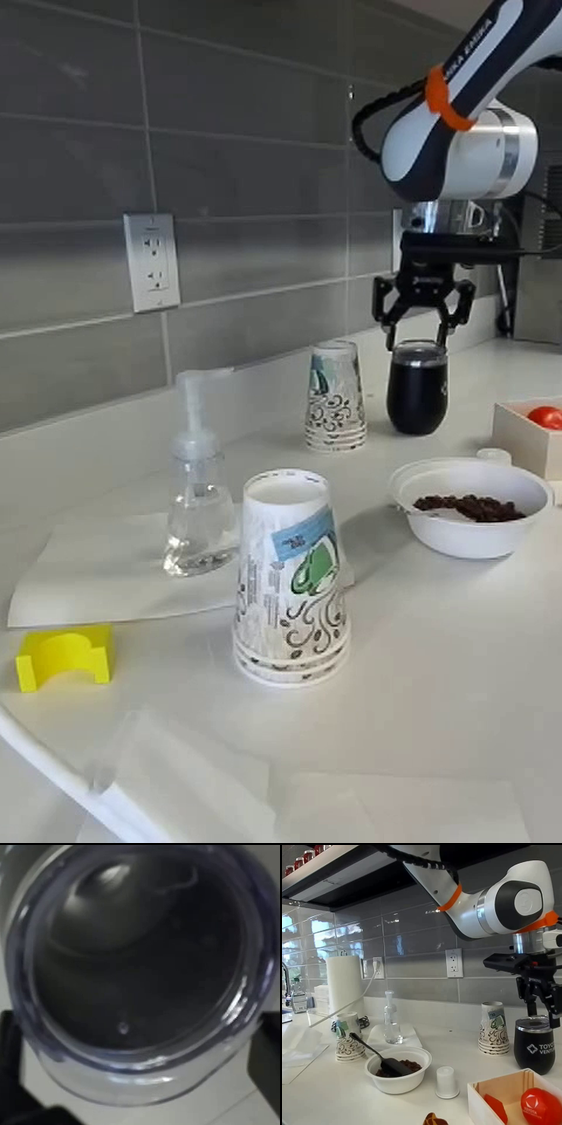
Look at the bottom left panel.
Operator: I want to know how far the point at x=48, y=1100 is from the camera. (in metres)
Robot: 0.324 metres.
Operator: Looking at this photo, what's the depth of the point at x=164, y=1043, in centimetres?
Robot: 16.1 centimetres.
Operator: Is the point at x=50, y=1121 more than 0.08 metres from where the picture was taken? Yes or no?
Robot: Yes.
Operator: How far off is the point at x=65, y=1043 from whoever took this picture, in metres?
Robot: 0.150 metres.
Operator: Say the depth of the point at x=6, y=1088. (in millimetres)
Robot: 113 millimetres.
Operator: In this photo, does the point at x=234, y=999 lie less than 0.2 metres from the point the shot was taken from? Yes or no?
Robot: Yes.
